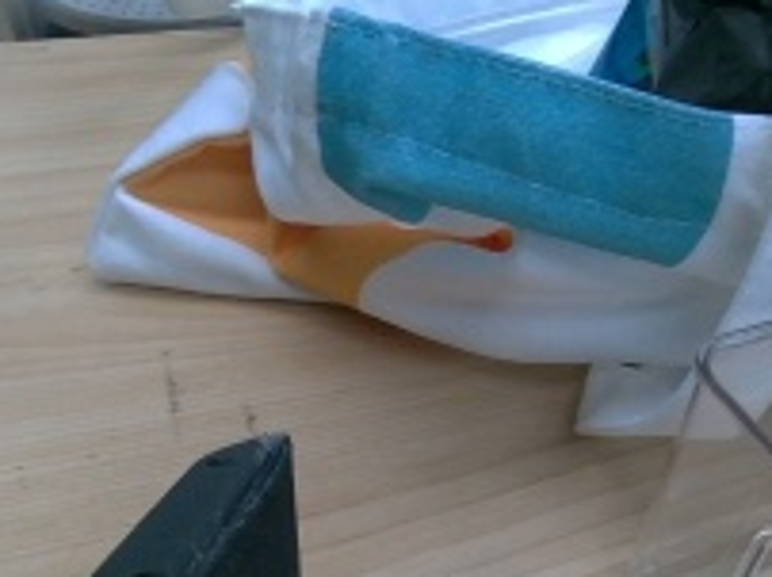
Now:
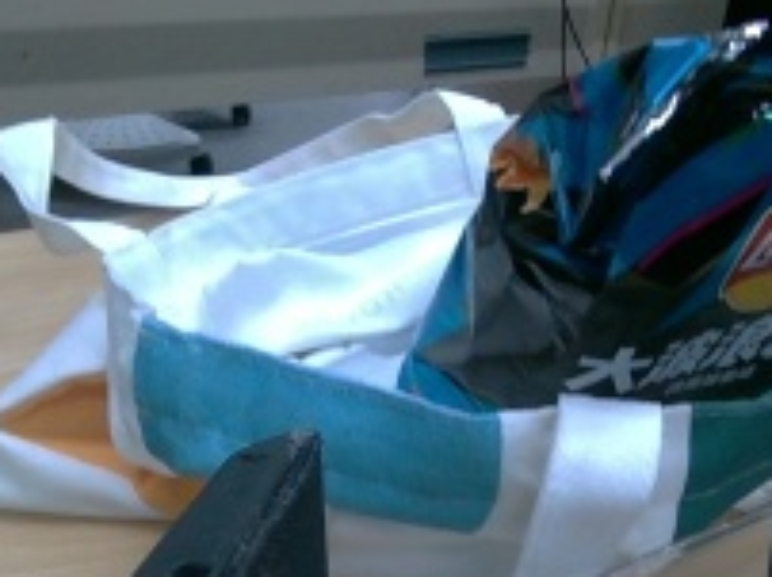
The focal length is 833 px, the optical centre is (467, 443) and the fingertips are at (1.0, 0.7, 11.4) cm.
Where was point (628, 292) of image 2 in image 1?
out of view
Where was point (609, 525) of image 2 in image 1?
out of view
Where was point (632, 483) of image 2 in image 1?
out of view
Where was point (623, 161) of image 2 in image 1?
out of view
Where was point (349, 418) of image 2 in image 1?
[562, 117]
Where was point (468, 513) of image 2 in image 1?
[677, 238]
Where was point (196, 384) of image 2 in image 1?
[391, 81]
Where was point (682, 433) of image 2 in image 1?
out of view
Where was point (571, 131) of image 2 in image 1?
out of view
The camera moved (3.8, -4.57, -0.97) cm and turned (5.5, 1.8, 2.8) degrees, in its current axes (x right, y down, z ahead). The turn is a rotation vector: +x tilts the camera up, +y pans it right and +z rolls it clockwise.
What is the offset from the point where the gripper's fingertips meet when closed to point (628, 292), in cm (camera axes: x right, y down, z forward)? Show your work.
Same point in image 1: out of view, so can't triangulate
Depth by eye ≈ 19.7 cm
Right of the camera = (x - centre x) · depth / focal length = (628 - 467) · 19.7 / 833 = 3.8 cm
Down from the camera = (y - centre y) · depth / focal length = (292 - 443) · 19.7 / 833 = -3.6 cm
From the fingertips = (right, down, depth) - fingertips = (3.8, -3.6, 19.7) - (1.0, 0.7, 11.4) = (2.8, -4.3, 8.3) cm
Would closing now pinch that exact spot? no
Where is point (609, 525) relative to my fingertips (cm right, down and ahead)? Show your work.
Same point in image 1: out of view, so can't triangulate
Depth by eye ≈ 18.0 cm
Right of the camera = (x - centre x) · depth / focal length = (609 - 467) · 18.0 / 833 = 3.1 cm
Down from the camera = (y - centre y) · depth / focal length = (525 - 443) · 18.0 / 833 = 1.8 cm
From the fingertips = (right, down, depth) - fingertips = (3.1, 1.8, 18.0) - (1.0, 0.7, 11.4) = (2.1, 1.1, 6.6) cm
Would closing now pinch that exact spot? no
